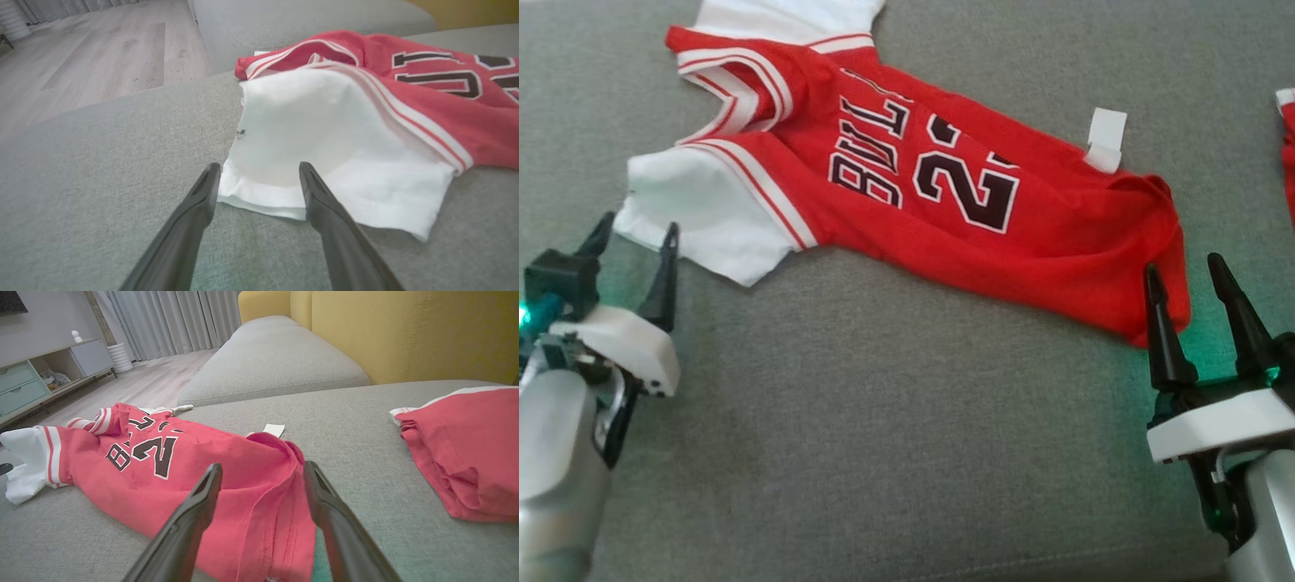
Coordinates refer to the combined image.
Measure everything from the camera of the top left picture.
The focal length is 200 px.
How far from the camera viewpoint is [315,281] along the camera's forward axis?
9.1 cm

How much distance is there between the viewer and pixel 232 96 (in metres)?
0.203

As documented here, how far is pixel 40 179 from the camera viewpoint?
15.2cm

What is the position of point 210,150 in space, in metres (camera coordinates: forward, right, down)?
(0.153, -0.038, -0.003)

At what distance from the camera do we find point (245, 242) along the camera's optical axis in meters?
0.105

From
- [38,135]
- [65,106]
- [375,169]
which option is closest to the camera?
[375,169]

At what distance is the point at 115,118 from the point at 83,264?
0.144 metres

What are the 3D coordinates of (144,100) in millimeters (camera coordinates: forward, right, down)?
(217, -127, -59)

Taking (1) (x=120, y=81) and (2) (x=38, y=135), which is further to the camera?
(1) (x=120, y=81)

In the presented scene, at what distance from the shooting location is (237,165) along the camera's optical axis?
0.122 meters

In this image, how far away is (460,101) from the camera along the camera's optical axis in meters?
0.116

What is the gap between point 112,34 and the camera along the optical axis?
1611 millimetres

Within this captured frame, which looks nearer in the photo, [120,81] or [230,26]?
[230,26]

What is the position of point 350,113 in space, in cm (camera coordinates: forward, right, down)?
(11.2, 5.2, -2.3)

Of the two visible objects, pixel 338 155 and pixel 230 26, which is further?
pixel 230 26

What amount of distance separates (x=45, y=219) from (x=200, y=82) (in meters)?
0.184

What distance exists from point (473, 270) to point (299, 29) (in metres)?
0.454

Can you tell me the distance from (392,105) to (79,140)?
0.258 metres

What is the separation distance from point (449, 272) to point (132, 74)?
53.76 inches

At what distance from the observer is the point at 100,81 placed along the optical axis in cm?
105.8

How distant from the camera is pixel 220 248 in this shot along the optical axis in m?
0.104

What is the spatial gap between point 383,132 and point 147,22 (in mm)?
2300

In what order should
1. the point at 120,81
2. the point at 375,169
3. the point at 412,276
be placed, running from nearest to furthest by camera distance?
the point at 412,276 → the point at 375,169 → the point at 120,81
